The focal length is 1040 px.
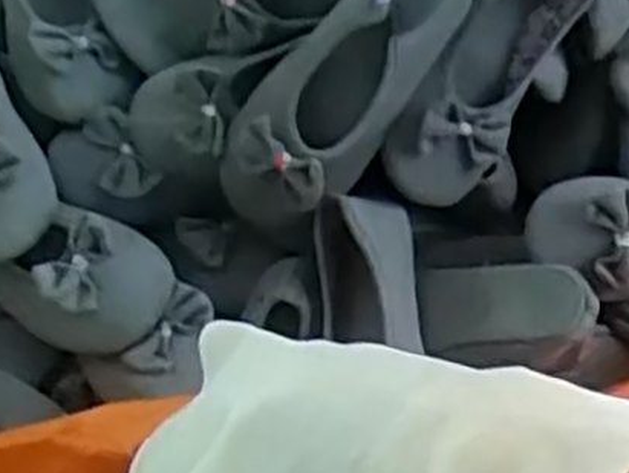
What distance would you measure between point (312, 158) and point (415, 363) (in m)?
0.30

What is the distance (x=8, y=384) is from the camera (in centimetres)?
79.6

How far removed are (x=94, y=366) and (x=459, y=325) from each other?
27.5 cm

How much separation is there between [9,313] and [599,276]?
45.2cm

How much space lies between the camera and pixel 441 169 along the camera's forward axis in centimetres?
78.8

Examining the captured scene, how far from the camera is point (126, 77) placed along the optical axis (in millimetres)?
875

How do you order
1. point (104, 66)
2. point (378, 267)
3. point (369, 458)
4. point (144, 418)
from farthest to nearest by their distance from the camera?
point (104, 66) > point (378, 267) > point (144, 418) > point (369, 458)

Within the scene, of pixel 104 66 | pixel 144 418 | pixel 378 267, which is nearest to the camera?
pixel 144 418

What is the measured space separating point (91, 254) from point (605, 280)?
37.9 centimetres

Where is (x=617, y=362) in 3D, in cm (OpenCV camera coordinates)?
(23.6, 9.8, 80.4)

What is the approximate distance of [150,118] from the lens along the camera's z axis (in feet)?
2.71

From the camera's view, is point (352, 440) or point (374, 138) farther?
point (374, 138)

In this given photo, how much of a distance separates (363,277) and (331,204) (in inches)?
2.37

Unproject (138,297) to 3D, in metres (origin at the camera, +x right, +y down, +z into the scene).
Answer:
(-0.129, 0.045, 0.783)

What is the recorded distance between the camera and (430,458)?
433 millimetres

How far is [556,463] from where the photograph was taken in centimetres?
43.8

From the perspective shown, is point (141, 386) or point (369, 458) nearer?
point (369, 458)

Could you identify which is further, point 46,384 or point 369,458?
point 46,384

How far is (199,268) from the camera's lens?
0.85m

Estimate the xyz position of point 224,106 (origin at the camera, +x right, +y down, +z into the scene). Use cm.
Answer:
(-7.0, -10.1, 82.0)

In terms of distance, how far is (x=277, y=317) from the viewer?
754 mm

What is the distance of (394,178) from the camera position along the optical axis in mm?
799

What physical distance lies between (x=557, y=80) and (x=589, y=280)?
180mm
